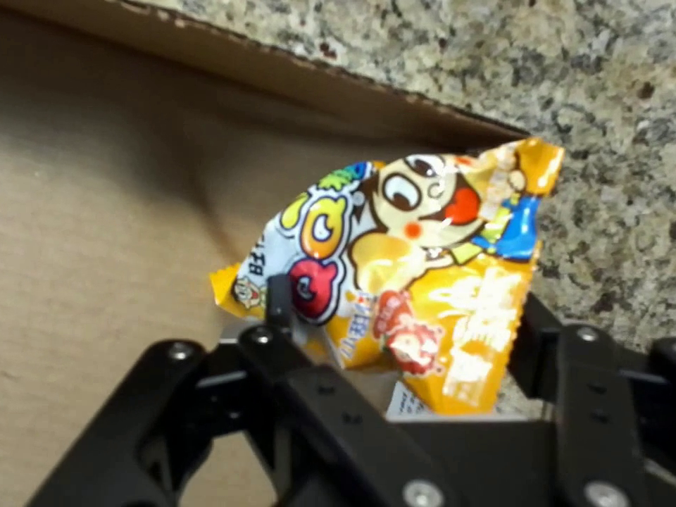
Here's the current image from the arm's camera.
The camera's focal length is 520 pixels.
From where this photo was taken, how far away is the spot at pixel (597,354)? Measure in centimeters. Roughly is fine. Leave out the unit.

12

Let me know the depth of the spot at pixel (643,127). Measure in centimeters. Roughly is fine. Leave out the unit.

21

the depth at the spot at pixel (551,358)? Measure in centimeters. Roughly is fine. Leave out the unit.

13

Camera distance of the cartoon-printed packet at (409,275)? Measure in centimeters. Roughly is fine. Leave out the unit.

13

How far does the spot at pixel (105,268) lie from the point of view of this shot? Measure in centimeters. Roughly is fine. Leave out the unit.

18

